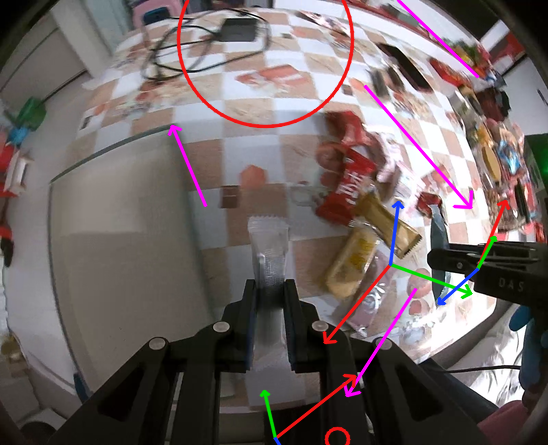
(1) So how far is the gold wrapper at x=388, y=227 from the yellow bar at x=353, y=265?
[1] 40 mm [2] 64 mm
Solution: [2] 64 mm
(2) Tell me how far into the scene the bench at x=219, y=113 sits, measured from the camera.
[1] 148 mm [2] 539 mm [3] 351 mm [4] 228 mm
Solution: [4] 228 mm
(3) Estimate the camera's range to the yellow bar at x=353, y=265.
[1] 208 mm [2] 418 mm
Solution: [1] 208 mm
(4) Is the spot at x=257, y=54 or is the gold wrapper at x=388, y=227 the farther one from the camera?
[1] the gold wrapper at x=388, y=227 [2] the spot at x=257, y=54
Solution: [2] the spot at x=257, y=54
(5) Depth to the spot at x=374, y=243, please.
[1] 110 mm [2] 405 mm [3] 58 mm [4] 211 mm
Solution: [4] 211 mm
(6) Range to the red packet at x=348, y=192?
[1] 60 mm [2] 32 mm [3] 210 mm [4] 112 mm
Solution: [3] 210 mm
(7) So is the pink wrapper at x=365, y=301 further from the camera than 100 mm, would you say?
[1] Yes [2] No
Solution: [1] Yes
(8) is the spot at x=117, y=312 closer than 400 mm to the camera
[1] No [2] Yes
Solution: [2] Yes
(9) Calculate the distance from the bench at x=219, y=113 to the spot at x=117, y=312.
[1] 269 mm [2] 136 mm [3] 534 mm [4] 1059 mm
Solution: [1] 269 mm
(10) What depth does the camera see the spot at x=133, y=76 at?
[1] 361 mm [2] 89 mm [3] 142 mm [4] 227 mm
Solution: [4] 227 mm
